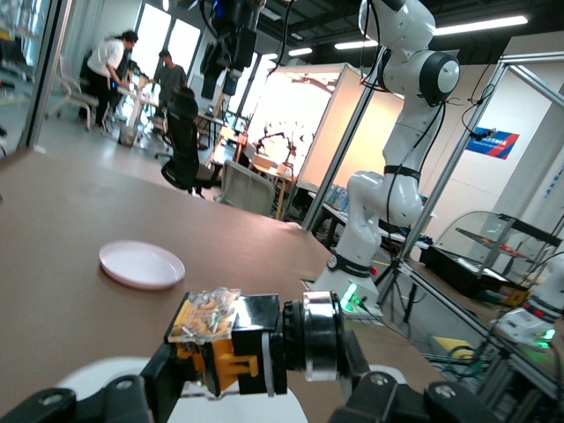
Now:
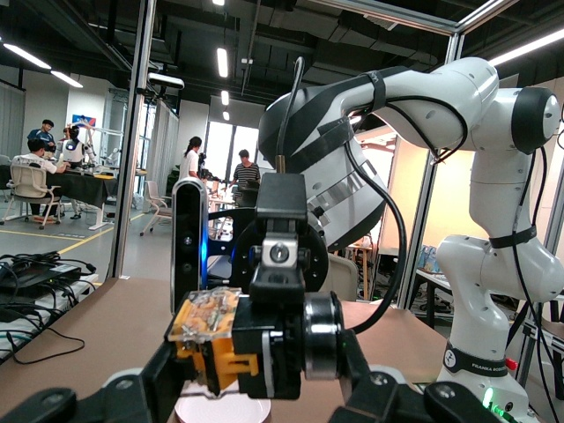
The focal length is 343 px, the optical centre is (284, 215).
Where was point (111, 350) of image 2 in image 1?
[33, 209]
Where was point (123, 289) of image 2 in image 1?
[40, 161]
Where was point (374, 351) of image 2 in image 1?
[276, 254]
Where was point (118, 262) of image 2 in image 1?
[34, 133]
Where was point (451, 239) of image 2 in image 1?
[359, 173]
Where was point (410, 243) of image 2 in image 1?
[325, 175]
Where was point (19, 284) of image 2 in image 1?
out of view
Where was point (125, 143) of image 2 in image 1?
out of view
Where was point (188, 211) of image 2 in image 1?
moved
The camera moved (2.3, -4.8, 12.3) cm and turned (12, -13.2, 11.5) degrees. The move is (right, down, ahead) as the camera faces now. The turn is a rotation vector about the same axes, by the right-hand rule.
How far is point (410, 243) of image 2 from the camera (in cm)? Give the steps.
Match in image 1: (325, 175)
Lens distortion: small
With the camera's turn undone = (325, 175) rotated by (-12, 13.2, -11.5) degrees = (406, 231)
Disparity in y = 231 - 243 = -12 px
Pixels from centre = 231 - 215 = 16 px
Depth = (focal length * move down - pixels from centre * move ahead) / disparity = (343 * (-4.8) - 16 * 12.3) / (-12) = (-1646.4 - 196.8) / (-12) = -1843.2 / (-12) = 153.6 cm
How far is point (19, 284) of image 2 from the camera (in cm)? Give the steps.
Match in image 1: out of view, so can't triangulate
Estimated depth ~ 95.6 cm
